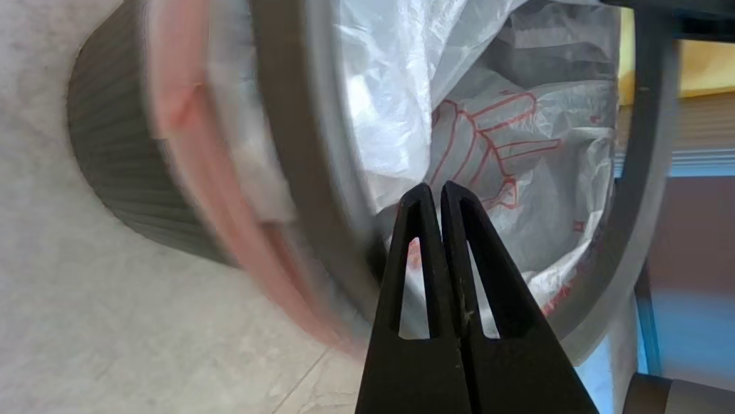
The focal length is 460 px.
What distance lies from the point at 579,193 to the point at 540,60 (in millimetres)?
82

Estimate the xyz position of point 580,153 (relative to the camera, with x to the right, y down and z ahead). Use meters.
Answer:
(0.119, -0.030, 0.252)

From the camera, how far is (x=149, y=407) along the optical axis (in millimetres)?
359

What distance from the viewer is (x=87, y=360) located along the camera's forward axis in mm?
331

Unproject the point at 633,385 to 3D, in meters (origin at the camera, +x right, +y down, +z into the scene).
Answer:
(0.743, 0.497, 1.224)

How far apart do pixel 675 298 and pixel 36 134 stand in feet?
4.58

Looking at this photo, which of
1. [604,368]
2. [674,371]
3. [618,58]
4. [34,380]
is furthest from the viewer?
[674,371]

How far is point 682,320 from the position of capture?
1201 mm

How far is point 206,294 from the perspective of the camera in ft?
1.28

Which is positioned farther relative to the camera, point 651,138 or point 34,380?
point 34,380

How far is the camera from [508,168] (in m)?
0.26

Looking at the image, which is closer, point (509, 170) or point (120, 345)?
point (509, 170)

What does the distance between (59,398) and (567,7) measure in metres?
0.40

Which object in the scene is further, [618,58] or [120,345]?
[120,345]

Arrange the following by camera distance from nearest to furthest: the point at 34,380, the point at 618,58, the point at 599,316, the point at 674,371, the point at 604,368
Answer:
the point at 599,316, the point at 618,58, the point at 34,380, the point at 604,368, the point at 674,371

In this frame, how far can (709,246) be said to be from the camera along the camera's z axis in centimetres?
105.8

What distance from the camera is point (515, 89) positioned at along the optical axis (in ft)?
0.88

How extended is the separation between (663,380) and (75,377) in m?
1.39

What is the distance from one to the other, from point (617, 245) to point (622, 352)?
1175 mm

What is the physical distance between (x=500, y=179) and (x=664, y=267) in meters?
1.17

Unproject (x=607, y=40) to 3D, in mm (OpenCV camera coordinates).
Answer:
(135, -93, 251)

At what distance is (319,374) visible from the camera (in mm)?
475

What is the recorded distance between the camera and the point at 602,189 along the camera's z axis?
0.24 m
